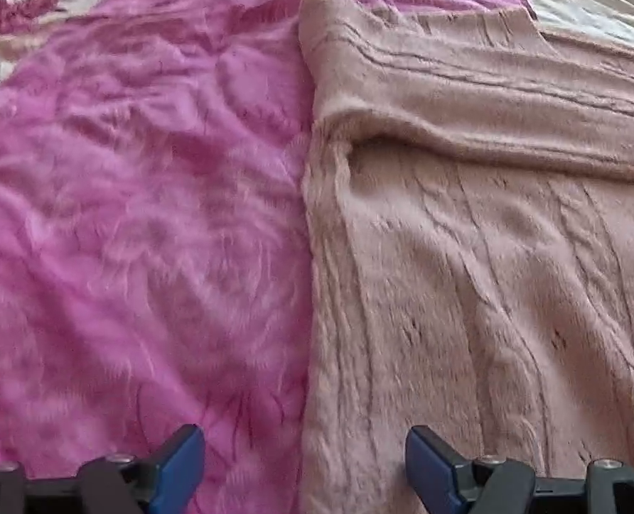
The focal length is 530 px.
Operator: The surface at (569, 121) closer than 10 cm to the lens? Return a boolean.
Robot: false
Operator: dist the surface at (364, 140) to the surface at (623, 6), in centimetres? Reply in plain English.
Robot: Roughly 44.0 cm in a straight line.
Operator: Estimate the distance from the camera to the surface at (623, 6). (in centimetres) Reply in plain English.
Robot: Depth: 47.0 cm.
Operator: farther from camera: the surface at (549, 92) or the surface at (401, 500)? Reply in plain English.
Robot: The surface at (549, 92), it's more distant.
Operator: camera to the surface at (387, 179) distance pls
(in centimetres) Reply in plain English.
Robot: Approximately 24.9 cm.
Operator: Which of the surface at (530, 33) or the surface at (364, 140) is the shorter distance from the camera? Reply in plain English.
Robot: Should be the surface at (364, 140).
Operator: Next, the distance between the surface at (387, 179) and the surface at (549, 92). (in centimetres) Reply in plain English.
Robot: About 14.4 cm.
